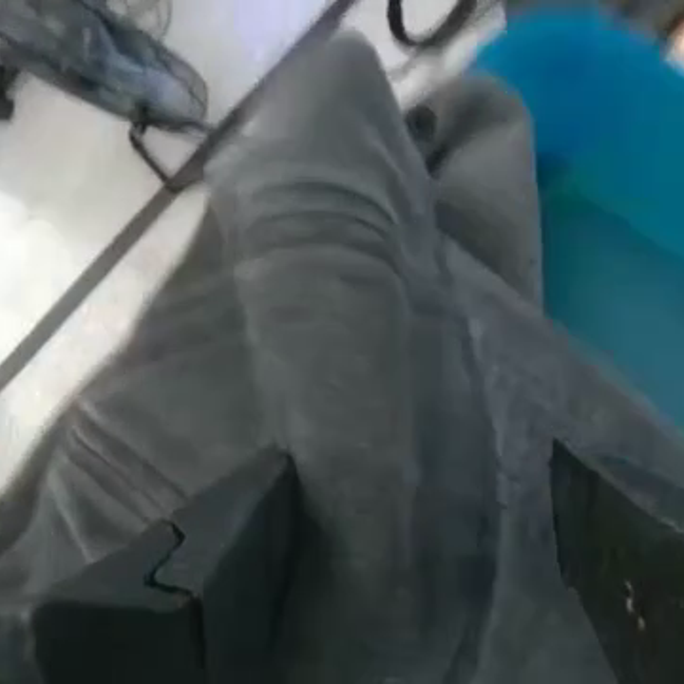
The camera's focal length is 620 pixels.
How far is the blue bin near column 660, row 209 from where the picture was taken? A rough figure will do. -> 176 mm.
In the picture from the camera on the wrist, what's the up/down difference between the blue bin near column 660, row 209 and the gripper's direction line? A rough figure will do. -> Up by 33 mm.
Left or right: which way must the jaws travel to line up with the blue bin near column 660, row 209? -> Right.
